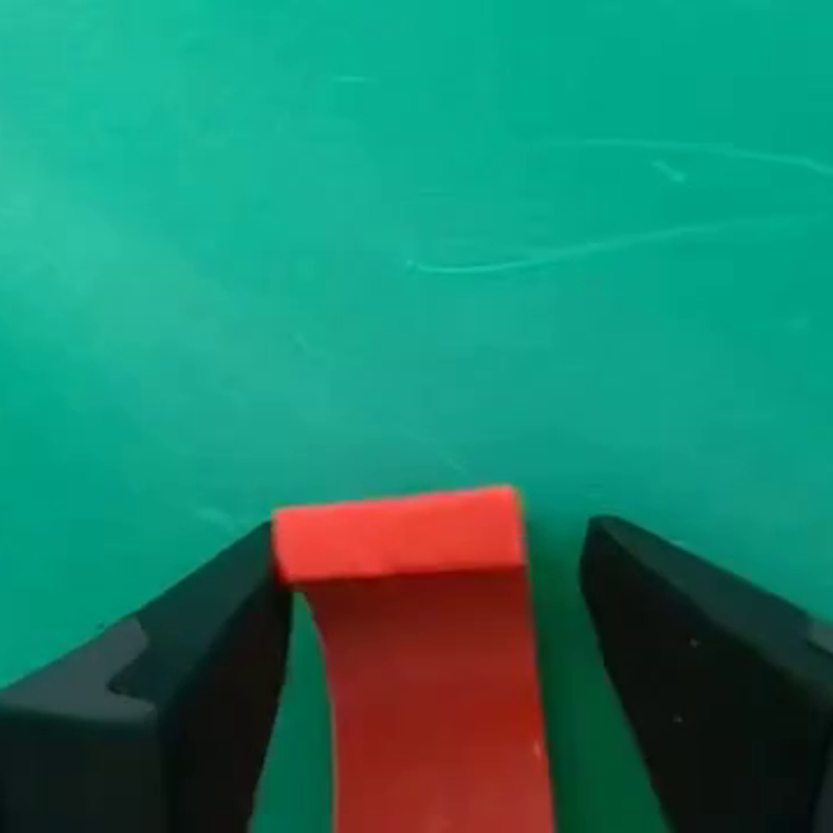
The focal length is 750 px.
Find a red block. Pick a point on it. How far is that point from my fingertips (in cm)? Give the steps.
Where the fingertips would meet: at (440, 549), depth ≈ 10.9 cm
Red block: at (406, 625), depth ≈ 9.5 cm
Ahead = object depth − fingertip depth = 9.5 − 10.9 = -1.4 cm
Right of the fingertips ≈ -0.6 cm
Down from the fingertips ≈ 0.7 cm
Distance = √(ahead² + right² + down²) = √((-1.4)² + (-0.6)² + 0.7²) = 1.7 cm
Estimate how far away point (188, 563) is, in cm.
11.2
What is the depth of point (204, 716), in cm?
6.6
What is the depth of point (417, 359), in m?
0.109
